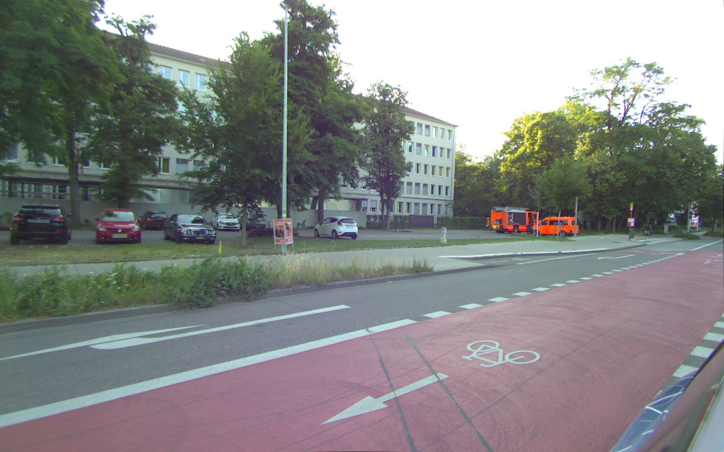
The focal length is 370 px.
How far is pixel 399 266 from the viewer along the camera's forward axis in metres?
10.9

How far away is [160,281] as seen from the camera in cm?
698

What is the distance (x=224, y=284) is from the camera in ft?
23.9

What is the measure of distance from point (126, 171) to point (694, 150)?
187 ft

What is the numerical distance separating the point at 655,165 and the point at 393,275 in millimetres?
46773

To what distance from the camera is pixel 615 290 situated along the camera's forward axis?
27.5 feet

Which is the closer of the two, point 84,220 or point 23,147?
point 23,147

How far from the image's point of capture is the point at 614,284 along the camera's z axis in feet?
30.7

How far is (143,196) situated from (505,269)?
3071 cm

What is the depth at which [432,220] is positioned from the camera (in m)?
51.8

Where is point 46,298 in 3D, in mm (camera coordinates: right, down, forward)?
(-4690, 1110, 5644)

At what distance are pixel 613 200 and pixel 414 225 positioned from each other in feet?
79.7

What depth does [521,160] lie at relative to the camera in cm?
5861

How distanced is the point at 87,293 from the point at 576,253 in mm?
20534

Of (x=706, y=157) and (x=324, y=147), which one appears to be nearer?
(x=324, y=147)

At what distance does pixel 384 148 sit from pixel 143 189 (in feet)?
77.3

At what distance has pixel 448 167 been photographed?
6691cm

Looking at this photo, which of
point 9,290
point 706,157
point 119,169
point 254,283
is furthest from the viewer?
point 706,157

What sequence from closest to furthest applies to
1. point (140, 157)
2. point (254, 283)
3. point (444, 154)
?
point (254, 283)
point (140, 157)
point (444, 154)

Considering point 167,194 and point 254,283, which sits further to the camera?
point 167,194

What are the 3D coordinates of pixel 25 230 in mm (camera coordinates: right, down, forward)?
(-13140, 342, 14816)

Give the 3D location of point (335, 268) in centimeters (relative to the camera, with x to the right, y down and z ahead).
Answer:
(-56, 116, 961)

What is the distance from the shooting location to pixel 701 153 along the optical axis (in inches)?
1633
